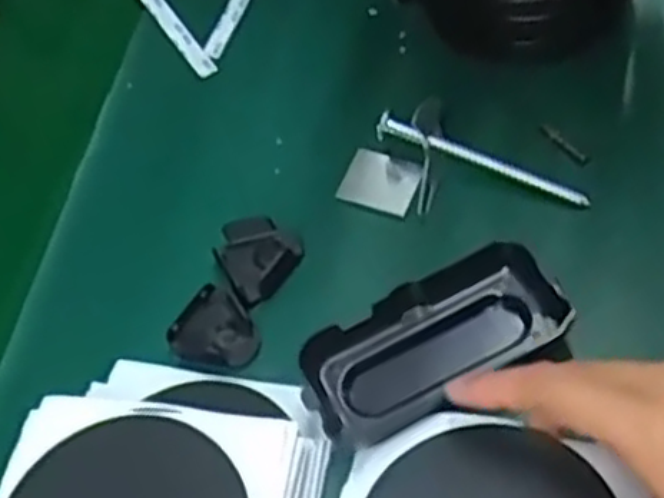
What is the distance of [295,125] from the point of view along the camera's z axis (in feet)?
1.566

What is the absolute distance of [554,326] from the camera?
1.257ft

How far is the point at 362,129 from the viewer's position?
465 mm

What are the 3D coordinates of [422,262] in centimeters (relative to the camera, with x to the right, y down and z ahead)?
(4.2, 0.6, 42.7)

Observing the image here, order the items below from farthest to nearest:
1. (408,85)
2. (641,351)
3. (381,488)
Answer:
(408,85)
(641,351)
(381,488)

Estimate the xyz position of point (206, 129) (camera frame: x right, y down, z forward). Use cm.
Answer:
(-6.4, -6.1, 48.8)

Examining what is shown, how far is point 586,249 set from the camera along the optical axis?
1.380 ft

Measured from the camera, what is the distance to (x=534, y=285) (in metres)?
0.387

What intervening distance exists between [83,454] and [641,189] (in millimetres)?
264

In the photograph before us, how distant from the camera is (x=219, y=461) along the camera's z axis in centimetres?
34.6

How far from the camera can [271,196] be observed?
1.499 feet

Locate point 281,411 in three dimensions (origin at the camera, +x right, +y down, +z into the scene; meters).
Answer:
(-0.021, 0.068, 0.393)

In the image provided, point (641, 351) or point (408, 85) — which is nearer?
point (641, 351)

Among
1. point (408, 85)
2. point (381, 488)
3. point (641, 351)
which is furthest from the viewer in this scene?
point (408, 85)

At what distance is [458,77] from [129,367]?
0.213 metres

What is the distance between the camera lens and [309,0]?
51.8cm

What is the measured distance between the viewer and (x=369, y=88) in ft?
1.572

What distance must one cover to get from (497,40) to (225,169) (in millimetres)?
149

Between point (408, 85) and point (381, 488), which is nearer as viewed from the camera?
point (381, 488)

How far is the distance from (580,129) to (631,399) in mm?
176

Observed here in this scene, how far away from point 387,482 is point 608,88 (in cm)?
22.5

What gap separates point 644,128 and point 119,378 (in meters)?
0.267
